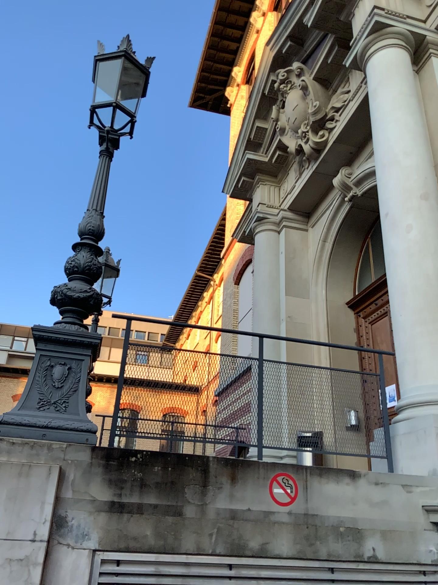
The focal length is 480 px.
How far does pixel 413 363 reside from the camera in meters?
4.07

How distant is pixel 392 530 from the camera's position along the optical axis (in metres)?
3.16

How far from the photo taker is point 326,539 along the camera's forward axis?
304 cm

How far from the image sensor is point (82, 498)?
2.76 meters

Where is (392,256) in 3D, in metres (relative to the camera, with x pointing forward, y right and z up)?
(4.65, 1.68, 0.29)

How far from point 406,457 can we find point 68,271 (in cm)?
296

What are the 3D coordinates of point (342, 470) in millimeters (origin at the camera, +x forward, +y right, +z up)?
(3293, 847, -1257)

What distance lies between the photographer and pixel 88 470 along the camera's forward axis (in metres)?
2.83

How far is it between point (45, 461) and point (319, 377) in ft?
7.00

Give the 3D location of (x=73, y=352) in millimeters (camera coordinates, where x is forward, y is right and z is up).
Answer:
(3299, -993, -448)

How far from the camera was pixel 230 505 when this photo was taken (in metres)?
2.96

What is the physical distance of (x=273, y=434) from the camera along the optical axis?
365 centimetres

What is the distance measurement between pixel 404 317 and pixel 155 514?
2.75m

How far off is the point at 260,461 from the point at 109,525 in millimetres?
1024

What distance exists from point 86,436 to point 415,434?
8.18ft

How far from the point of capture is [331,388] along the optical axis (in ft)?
12.7

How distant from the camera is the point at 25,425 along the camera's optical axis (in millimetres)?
2912
